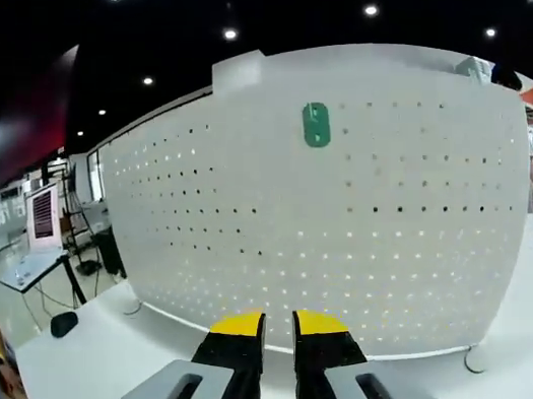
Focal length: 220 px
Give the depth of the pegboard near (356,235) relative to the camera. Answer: approx. 0.208 m
